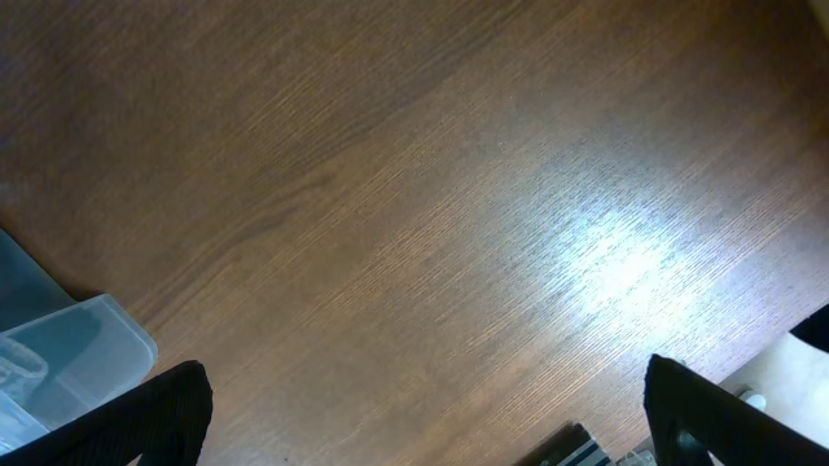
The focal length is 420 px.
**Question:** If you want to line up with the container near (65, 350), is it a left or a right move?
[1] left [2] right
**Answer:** 1

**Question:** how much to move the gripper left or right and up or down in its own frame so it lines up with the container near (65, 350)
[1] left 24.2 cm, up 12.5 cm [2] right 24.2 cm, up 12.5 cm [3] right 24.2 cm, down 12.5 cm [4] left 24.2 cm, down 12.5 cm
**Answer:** 4

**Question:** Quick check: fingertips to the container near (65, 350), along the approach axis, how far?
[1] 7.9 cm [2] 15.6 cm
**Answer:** 2

